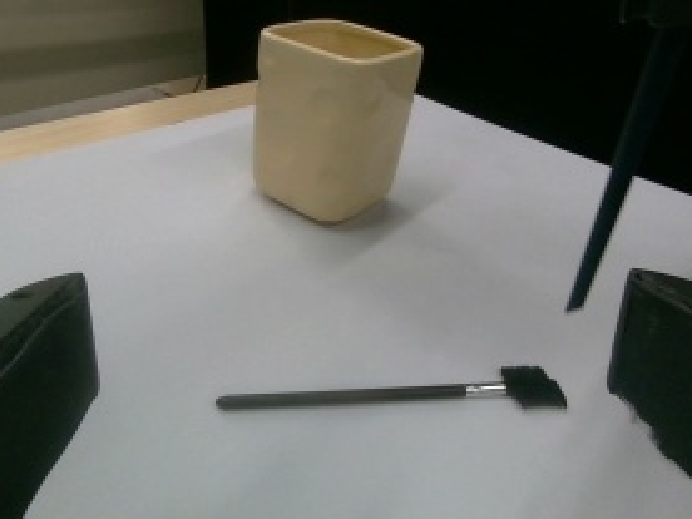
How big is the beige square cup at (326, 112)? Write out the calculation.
Real span ≈ 13.3 cm
Edges: (304, 213), (346, 24)
Apparent span = sqrt((346 - 304)^2 + (213 - 24)^2) = 194 px
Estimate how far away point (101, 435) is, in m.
0.214
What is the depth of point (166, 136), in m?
0.448
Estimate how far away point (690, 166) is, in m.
0.662
